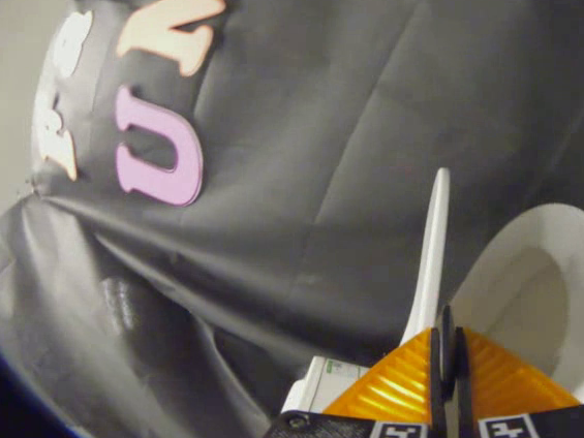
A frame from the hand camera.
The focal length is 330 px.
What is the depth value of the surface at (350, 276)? Estimated at 67.0 cm.
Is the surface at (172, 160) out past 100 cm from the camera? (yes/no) No
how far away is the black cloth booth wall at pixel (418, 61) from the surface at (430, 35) Roughly 5.6 cm in a straight line.
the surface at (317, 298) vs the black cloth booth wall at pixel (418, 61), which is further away Farther: the surface at (317, 298)
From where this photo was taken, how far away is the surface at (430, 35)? About 42.2 cm from the camera.
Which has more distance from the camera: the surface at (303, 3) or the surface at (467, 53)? The farther one is the surface at (303, 3).
